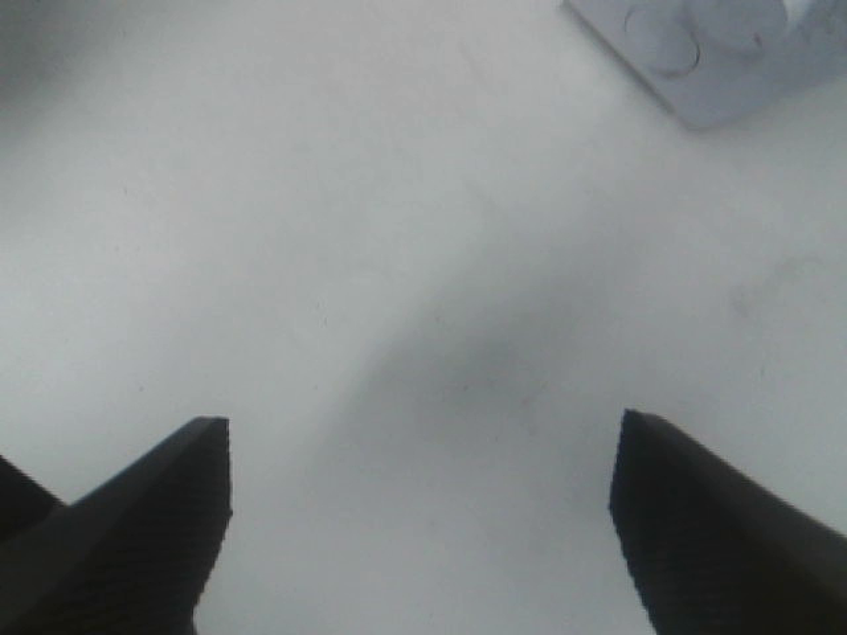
Is it a move to the right to line the TCP up with the round button @ <663, 45>? -> yes
Looking at the wrist feed, should the fingers be moved up or down to point at the round button @ <663, 45>? Reply in plain English. -> Camera frame says up.
Is the round button @ <663, 45> still farther away than 10 cm along the line the tool tip is pointing? -> yes
